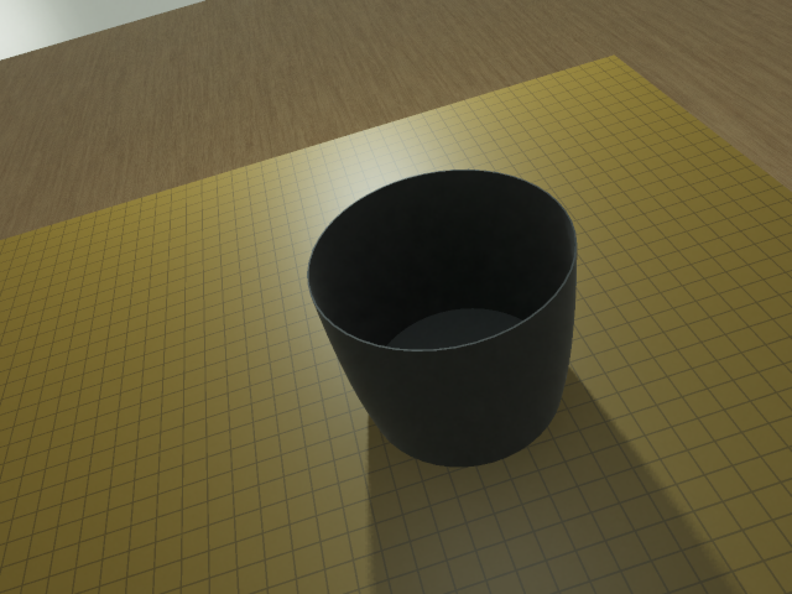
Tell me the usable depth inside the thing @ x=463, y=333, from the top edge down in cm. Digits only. 14.6
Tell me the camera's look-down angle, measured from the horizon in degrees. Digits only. 44
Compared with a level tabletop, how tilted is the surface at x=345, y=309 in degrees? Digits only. 87
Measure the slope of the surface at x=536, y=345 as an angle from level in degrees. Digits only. 89
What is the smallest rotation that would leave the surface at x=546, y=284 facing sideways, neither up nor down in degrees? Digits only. 4
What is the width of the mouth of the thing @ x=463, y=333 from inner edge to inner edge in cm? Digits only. 18.0
